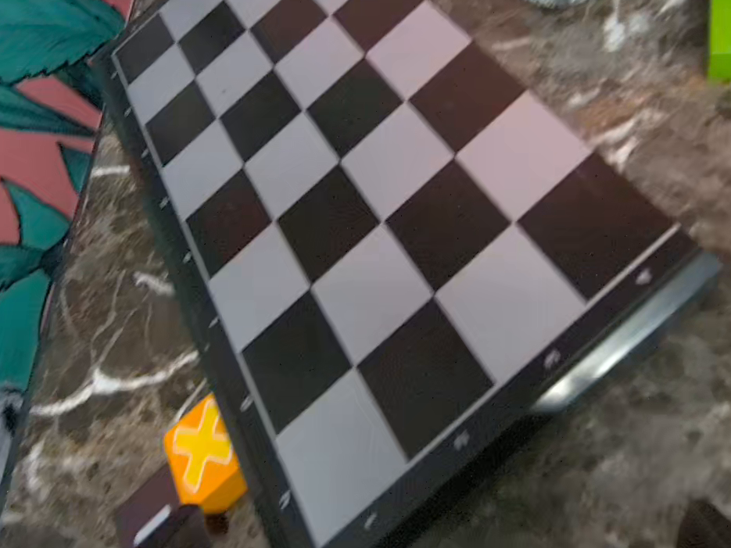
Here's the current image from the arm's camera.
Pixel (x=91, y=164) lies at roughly 31.5 cm from the camera.
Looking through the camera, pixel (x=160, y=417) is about 22.9 cm away.
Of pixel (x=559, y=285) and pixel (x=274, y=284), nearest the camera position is pixel (x=559, y=285).
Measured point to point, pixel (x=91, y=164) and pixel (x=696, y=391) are 31.3 cm apart.
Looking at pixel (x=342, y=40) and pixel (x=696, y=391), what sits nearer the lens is pixel (x=696, y=391).
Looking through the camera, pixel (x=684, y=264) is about 12.6 cm away.
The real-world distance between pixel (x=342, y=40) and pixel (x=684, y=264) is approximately 15.3 cm.
